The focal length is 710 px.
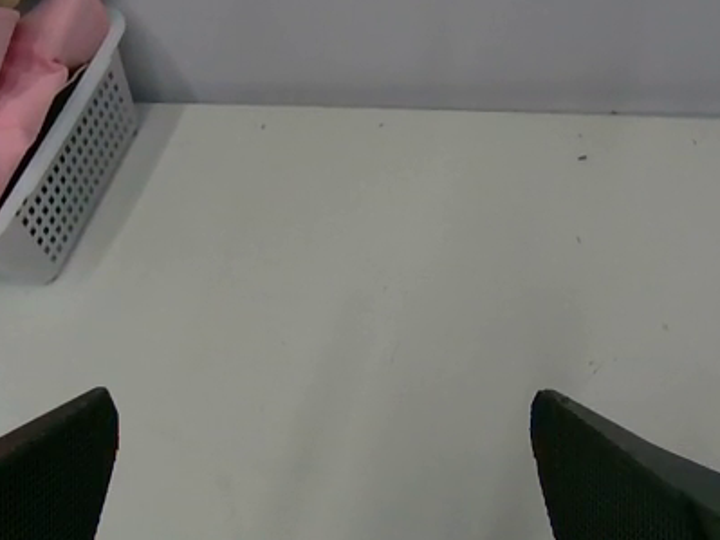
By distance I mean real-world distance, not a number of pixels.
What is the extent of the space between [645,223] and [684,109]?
108mm

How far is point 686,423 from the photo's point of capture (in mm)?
399

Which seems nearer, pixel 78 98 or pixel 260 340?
pixel 260 340

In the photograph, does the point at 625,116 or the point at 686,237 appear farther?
the point at 625,116

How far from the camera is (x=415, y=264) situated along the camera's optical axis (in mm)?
507

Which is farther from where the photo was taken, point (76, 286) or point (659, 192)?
point (76, 286)

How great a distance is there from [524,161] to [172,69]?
0.335 m

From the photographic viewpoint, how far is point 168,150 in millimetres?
648

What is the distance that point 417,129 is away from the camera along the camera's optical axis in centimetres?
58.0

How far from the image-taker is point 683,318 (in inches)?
17.11

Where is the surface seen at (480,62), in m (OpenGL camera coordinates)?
(0.091, 0.156, -0.549)

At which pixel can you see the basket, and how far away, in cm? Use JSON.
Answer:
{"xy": [73, 161], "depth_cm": 56.7}

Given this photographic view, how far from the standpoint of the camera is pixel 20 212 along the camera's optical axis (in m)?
0.513

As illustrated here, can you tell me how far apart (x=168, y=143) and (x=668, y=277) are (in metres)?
0.440

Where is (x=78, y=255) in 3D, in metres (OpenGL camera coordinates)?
(-0.244, 0.012, -0.604)

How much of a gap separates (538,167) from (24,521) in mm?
477

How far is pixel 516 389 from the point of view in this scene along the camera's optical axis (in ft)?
1.429

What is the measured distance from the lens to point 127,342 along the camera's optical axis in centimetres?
53.6
